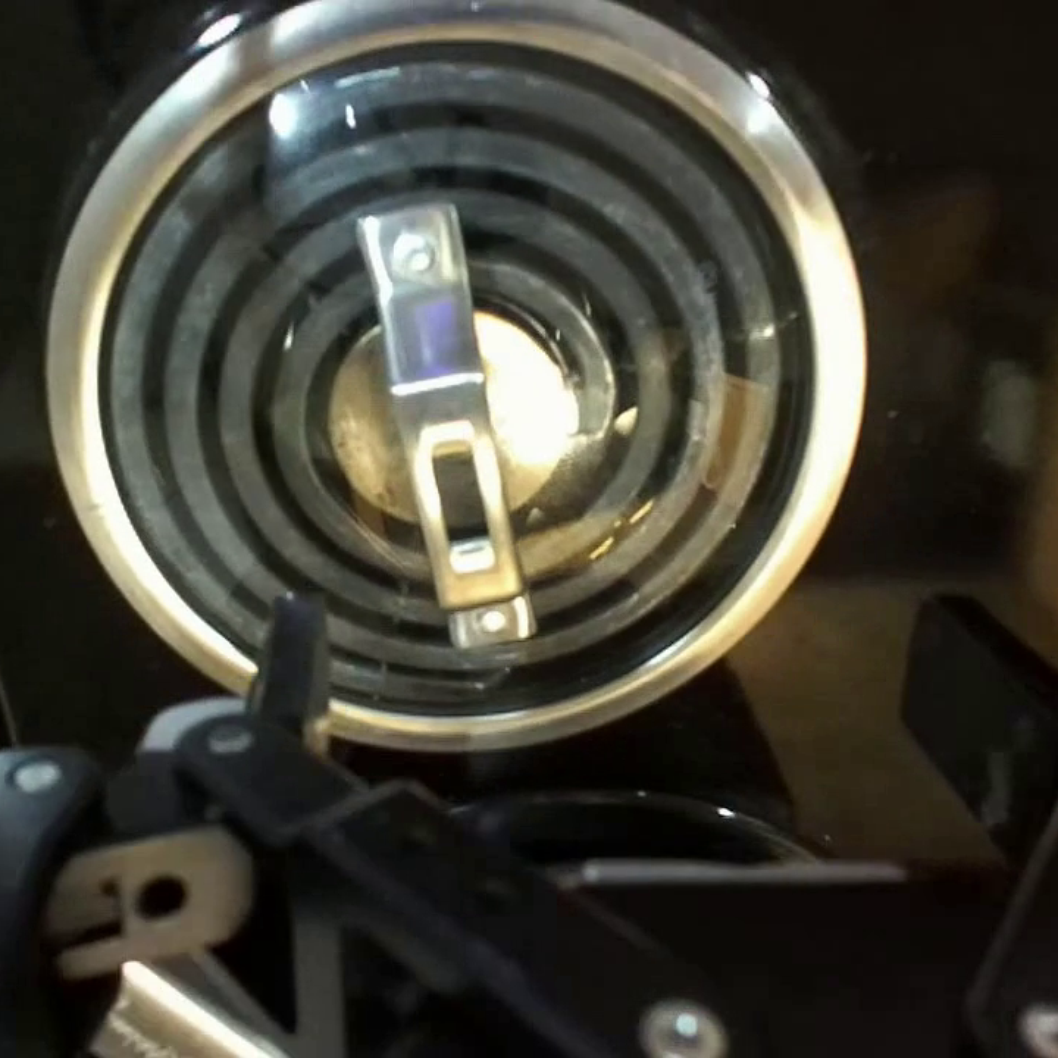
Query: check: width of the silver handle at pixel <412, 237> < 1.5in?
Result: Yes
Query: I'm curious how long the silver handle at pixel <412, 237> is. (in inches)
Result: It comes to about 3.9in.
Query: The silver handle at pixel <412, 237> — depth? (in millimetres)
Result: Around 207mm.
